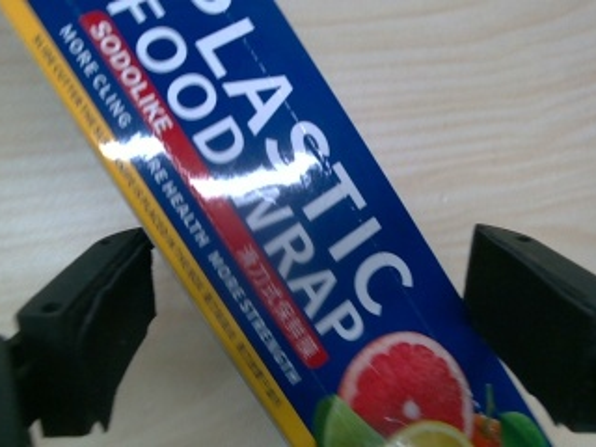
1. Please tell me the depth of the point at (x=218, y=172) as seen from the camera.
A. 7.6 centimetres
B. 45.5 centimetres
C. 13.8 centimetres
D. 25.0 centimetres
A
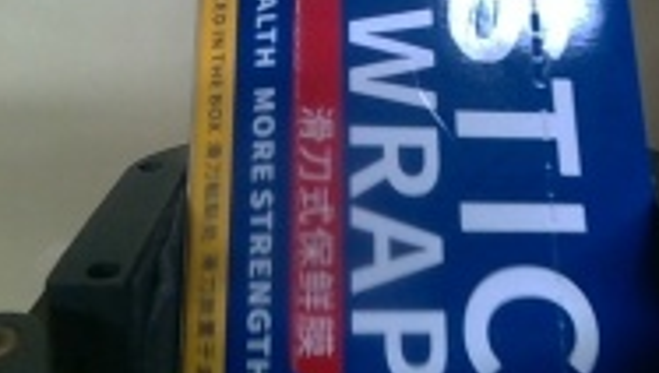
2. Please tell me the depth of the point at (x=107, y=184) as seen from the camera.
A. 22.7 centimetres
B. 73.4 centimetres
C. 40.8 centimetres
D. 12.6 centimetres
A
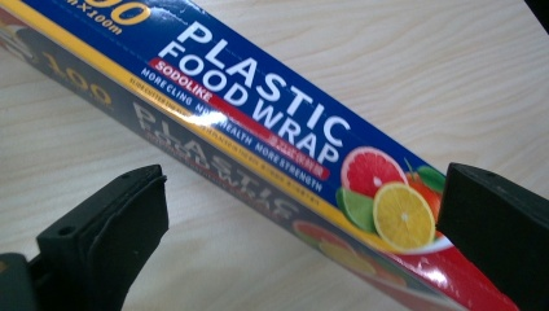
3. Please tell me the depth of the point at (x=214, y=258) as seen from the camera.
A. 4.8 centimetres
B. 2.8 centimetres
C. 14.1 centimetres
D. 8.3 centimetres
C
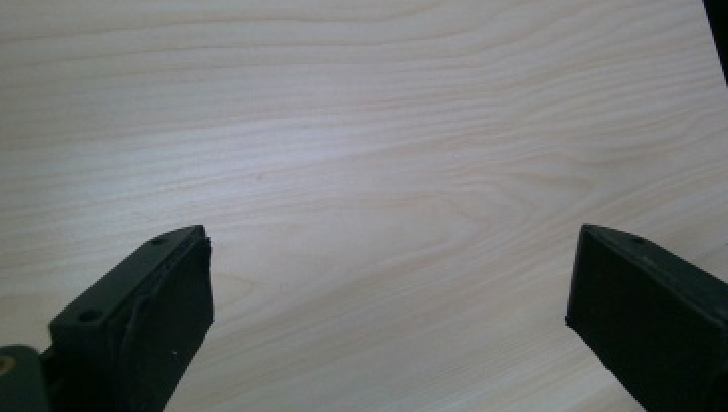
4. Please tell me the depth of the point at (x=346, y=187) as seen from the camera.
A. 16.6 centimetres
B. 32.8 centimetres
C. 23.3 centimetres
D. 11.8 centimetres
C
